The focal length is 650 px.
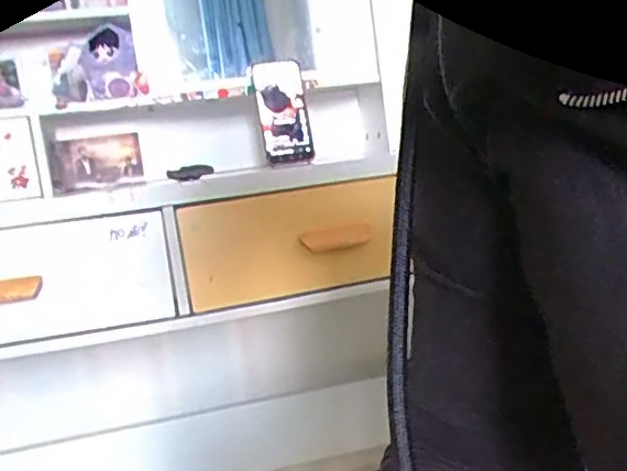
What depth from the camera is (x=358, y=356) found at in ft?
4.088

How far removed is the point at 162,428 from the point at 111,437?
0.100 meters

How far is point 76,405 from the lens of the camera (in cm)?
111.8

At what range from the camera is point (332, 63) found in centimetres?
101.8

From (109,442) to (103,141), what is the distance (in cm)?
52.5

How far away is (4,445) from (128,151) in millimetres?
539

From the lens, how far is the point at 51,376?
1.083 metres

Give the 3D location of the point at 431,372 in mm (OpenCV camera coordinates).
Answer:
(60, 69, 330)

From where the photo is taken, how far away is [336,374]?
123.3 centimetres

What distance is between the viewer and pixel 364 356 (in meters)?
1.249

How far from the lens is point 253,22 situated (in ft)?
3.149

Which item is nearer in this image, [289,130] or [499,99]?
[499,99]

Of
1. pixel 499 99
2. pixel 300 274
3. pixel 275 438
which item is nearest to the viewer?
pixel 499 99

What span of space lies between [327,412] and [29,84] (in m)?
0.752

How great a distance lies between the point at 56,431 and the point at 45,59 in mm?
618

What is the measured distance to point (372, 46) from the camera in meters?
1.028

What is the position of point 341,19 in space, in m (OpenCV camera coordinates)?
(0.043, -0.335, 1.014)

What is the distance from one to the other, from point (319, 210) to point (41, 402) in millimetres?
620

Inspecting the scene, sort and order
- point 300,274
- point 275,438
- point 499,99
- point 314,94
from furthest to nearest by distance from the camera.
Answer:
point 275,438
point 314,94
point 300,274
point 499,99

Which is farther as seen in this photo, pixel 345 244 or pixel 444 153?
pixel 345 244

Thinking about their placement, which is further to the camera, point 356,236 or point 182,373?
point 182,373

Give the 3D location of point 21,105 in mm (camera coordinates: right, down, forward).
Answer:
(-430, -192, 965)

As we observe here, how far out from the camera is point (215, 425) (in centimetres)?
115.6
